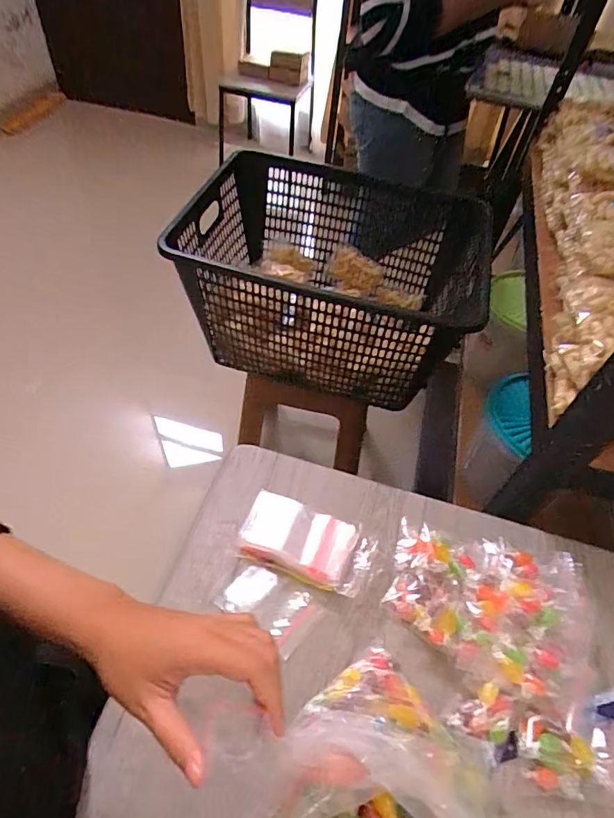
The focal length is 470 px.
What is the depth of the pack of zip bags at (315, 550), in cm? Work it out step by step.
Endpoints: (245, 519), (369, 572)
True size ~ 14.4 cm
Apparent size = sqrt((369 - 245)**2 + (572 - 519)**2) = 135 px
Distance = focal length * true size / apparent size = 470 * 14.4 / 135 = 50.1 cm
